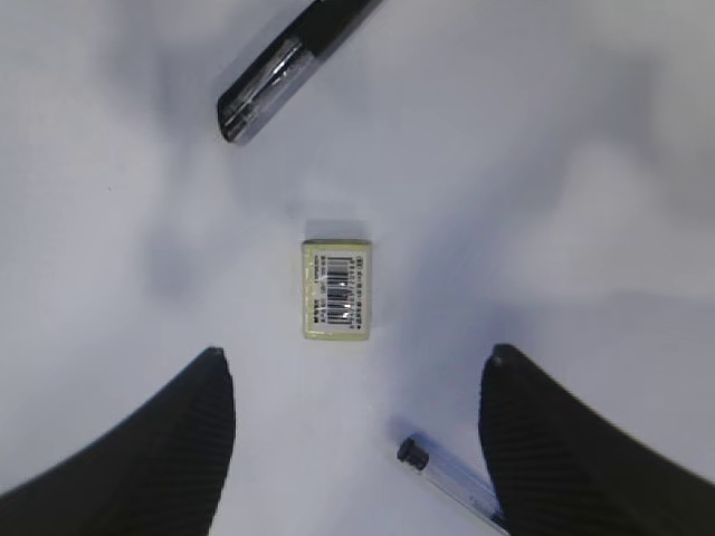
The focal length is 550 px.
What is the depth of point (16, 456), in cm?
20.6
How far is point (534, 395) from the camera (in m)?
0.093
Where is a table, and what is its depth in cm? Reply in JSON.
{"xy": [581, 222], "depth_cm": 17.6}
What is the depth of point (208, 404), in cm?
10.1
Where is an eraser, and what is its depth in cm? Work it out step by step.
Pixel: (336, 288)
Endpoints: (336, 239), (336, 340)
Size in pixels = 340 - 239 = 101 px
True size ≈ 3.2 cm
Depth = focal length × true size / size in pixels = 550 × 3.2 / 101 = 17.4 cm
